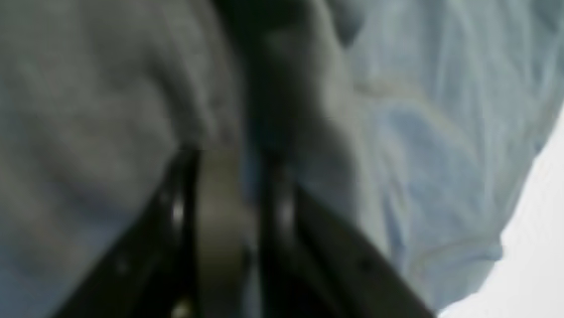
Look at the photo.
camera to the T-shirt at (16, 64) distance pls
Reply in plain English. It's 10.9 centimeters away.
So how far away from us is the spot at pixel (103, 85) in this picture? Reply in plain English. Around 12.3 centimeters.
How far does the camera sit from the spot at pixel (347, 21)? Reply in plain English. Approximately 17.5 centimeters.
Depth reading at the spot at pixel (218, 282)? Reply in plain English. I'd estimate 8.9 centimeters.
